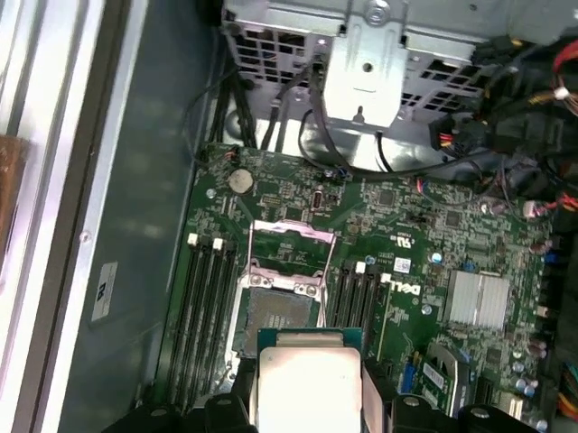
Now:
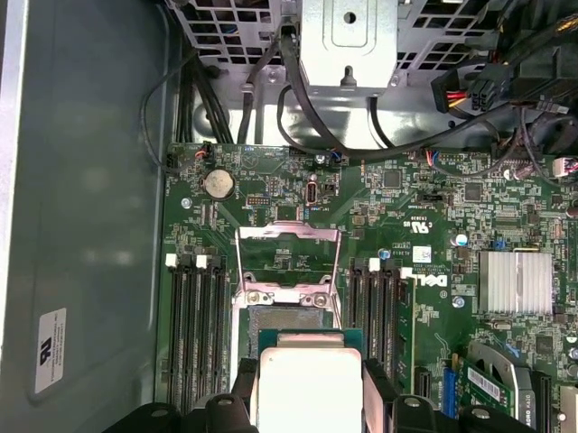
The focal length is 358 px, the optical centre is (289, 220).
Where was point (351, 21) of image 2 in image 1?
[368, 70]
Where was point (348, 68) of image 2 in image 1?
[360, 107]
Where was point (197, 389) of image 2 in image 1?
[197, 349]
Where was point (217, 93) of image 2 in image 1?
[249, 103]
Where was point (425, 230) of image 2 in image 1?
[408, 245]
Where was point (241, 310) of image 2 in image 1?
[244, 290]
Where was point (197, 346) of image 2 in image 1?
[202, 314]
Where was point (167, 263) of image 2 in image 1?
[189, 241]
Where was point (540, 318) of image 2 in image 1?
[493, 333]
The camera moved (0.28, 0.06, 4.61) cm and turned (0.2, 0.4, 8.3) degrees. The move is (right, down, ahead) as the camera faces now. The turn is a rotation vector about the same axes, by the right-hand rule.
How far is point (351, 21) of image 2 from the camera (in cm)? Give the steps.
Same point in image 1: (368, 70)
Lens distortion: small
Corrected for the turn = (368, 70) rotated by (-0.2, -0.4, -8.3) degrees = (343, 62)
Parallax in y = 62 − 21 = 41 px
Pixels from centre = 62 − 220 = -158 px
Depth = (focal length × move down − pixels from centre × move ahead) / parallax = (358 × 0.06 − (-158) × 4.61) / 41 = (21.48 − (-728.38)) / 41 = 749.86 / 41 = 18.3 cm
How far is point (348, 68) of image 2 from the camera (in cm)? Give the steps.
Same point in image 1: (360, 107)
Lens distortion: small
Corrected for the turn = (360, 107) rotated by (-0.2, -0.4, -8.3) degrees = (340, 100)
Parallax in y = 100 − 68 = 32 px
Pixels from centre = 100 − 220 = -120 px
Depth = (focal length × move down − pixels from centre × move ahead) / parallax = (358 × 0.06 − (-120) × 4.61) / 32 = (21.48 − (-553.2)) / 32 = 574.68 / 32 = 18.0 cm
